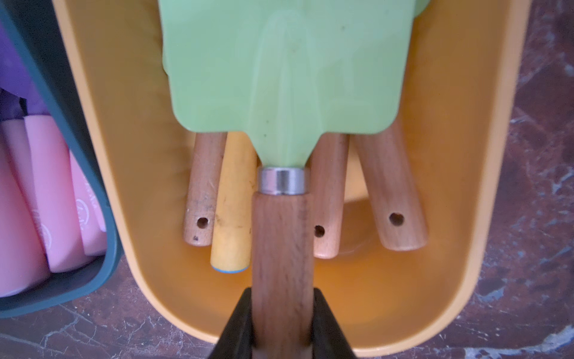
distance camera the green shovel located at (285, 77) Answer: 6.8 centimeters
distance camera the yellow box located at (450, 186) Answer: 8.8 centimeters
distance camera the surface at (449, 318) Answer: 8.9 centimeters
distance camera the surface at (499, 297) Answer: 15.3 centimeters
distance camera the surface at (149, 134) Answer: 11.5 centimeters
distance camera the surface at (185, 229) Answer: 13.2 centimeters
